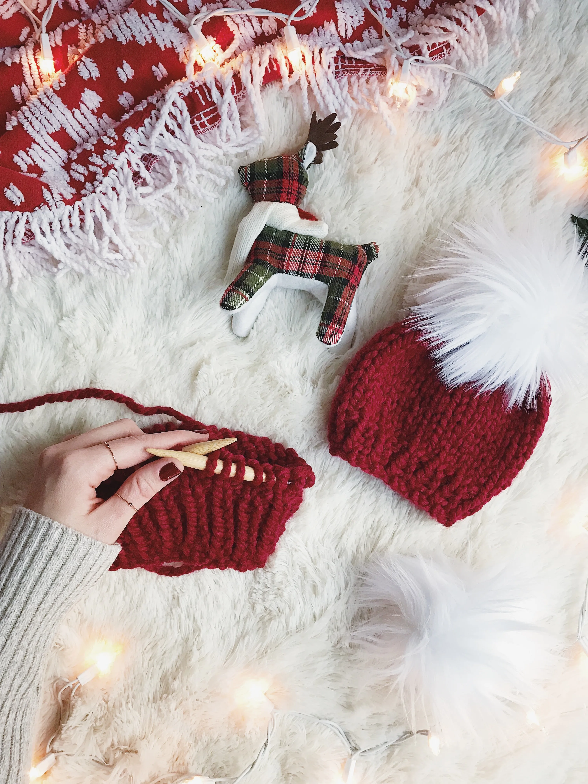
**Question:** Could you tell me the width of the reindeer antler at (323, 134)?
**Answer:** 2.6 centimeters

**Question:** Bigger in real life: the reindeer antler at (323, 134) or the plaid reindeer ornament?
a) the plaid reindeer ornament b) the reindeer antler
**Answer:** a)

**Question:** Distance, the reindeer antler at (323, 134) to the wooden knitting needle at (202, 462)?
a) 31.0 centimeters b) 20.4 centimeters c) 13.4 centimeters d) 47.1 centimeters
**Answer:** a)

**Question:** Is the plaid reindeer ornament's width under 20 centimeters?
a) No b) Yes
**Answer:** b)

